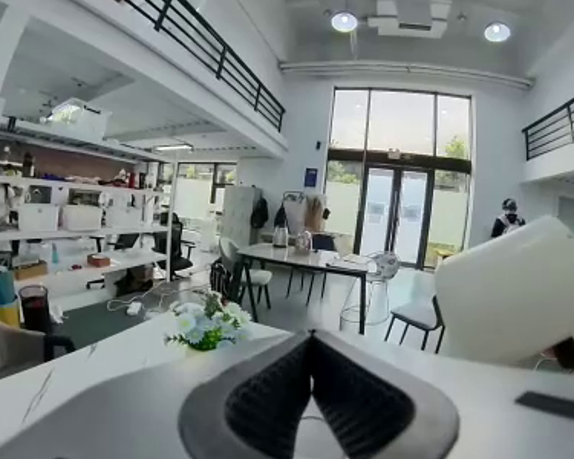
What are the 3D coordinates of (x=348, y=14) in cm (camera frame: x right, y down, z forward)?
(107.6, -403.4, 323.2)

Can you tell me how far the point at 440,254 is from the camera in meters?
4.637

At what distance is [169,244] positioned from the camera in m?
2.773

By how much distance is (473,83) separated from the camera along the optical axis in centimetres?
391.9

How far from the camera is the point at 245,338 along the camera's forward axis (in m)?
0.450

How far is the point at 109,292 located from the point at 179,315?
2.765 metres

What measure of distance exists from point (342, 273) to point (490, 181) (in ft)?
16.202

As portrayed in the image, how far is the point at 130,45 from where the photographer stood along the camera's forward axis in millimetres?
1641

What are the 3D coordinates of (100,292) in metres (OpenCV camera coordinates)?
(-2.318, 0.805, 2.446)

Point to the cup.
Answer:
(513, 291)

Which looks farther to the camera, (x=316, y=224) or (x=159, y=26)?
(x=316, y=224)

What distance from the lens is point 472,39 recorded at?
133.28 inches

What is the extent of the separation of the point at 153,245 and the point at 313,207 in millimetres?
3285

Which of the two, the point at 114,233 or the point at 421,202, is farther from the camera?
the point at 421,202

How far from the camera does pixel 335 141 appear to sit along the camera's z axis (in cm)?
529.7

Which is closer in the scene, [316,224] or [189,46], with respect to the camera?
[189,46]

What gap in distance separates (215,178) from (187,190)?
3.488 ft

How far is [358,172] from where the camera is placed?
5.193m
